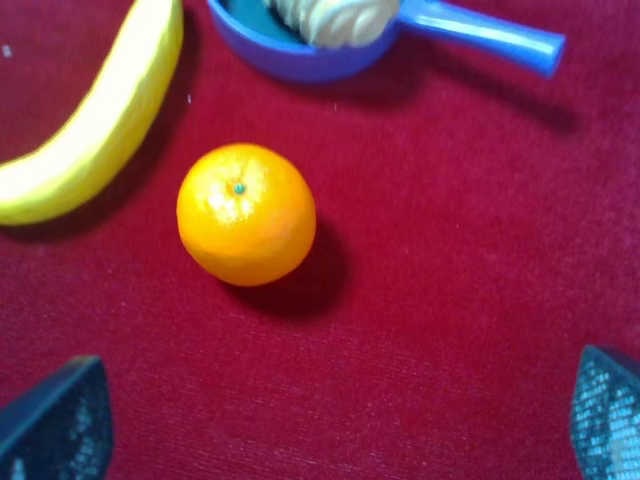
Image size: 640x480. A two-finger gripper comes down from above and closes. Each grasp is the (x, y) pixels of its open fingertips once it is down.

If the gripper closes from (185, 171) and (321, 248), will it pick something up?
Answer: Yes

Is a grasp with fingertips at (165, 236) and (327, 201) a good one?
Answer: Yes

